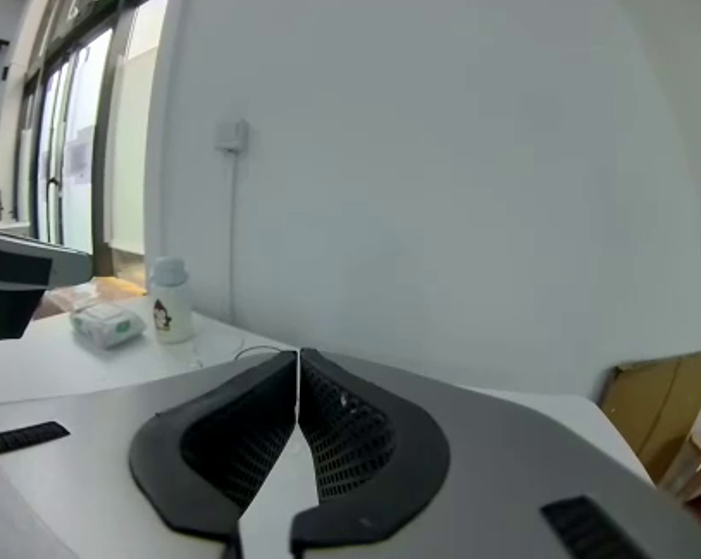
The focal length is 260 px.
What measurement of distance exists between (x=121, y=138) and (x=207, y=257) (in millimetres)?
1247

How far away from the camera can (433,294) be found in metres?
0.59

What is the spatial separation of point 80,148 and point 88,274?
2.18 metres

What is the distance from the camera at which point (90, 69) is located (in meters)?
0.91

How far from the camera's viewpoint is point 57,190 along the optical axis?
123.5cm

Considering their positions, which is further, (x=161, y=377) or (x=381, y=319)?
(x=381, y=319)

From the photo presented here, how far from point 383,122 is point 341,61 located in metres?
0.19

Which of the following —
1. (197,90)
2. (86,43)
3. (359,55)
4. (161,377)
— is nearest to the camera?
(161,377)

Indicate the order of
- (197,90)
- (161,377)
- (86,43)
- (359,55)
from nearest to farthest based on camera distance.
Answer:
(161,377) → (359,55) → (197,90) → (86,43)

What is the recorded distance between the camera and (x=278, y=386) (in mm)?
95

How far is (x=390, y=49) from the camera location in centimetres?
45.8

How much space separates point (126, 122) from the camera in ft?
3.24

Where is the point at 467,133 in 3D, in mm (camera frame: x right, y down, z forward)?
(259, -294, 486)

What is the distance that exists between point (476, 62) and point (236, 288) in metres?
0.83

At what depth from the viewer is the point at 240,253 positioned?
66.8 cm

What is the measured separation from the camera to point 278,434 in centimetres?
9.5

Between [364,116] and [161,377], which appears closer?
[161,377]

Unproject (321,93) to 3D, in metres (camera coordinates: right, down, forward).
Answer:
(-0.054, -0.436, 0.515)

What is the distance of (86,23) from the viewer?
2.371ft

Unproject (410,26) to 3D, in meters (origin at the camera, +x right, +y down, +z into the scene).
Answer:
(0.171, -0.564, 0.432)

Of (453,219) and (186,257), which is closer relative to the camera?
(453,219)

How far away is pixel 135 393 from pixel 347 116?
2.262 ft

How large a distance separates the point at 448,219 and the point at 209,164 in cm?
64.3
